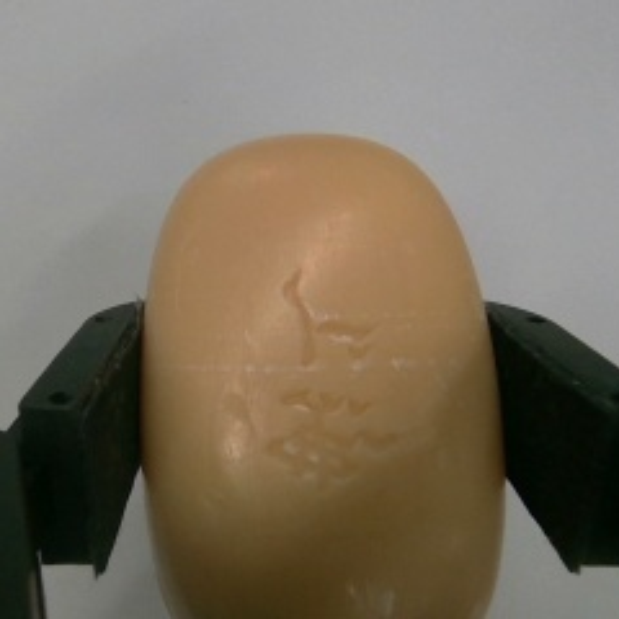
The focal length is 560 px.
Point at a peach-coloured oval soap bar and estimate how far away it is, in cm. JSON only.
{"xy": [323, 452], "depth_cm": 7.3}
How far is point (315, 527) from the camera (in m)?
0.071
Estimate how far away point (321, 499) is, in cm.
7.1
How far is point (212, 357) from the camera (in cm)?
7.7
